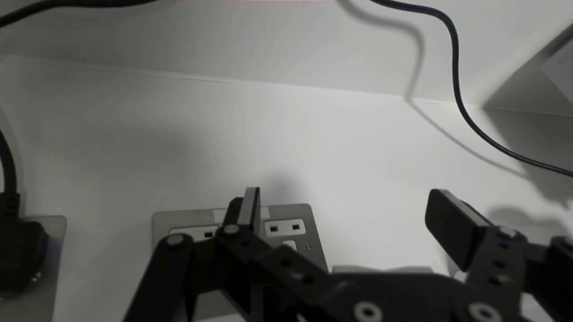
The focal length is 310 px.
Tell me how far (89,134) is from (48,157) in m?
0.035

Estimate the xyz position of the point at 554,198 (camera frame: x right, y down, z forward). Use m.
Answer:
(0.407, 0.057, 0.458)

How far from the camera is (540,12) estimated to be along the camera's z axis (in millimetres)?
379

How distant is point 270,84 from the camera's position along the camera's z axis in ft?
1.245

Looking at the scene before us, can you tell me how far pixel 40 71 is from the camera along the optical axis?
28.4 centimetres

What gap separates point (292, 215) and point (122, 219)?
14.5cm

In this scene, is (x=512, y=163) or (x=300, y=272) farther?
(x=512, y=163)

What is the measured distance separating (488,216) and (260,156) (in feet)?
0.990

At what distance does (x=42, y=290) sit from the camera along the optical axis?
0.201 meters

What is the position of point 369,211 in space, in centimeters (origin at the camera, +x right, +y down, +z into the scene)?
(9.4, 5.5, 32.7)

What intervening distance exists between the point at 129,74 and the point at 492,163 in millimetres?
497

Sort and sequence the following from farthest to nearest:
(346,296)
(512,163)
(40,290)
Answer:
(512,163)
(40,290)
(346,296)

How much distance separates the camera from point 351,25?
0.334 m

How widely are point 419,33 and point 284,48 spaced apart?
165 millimetres

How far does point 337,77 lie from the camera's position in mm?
397

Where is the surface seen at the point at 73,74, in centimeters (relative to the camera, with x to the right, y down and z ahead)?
(-20.0, -8.3, 29.5)

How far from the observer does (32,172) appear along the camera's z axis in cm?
23.7

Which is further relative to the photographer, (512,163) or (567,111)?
(567,111)

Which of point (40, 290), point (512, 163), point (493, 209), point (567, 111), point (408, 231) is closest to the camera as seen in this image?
point (40, 290)

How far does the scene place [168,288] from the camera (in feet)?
0.276

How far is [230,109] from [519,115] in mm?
545

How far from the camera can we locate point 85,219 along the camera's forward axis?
0.232 metres

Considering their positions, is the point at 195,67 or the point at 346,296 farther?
the point at 195,67
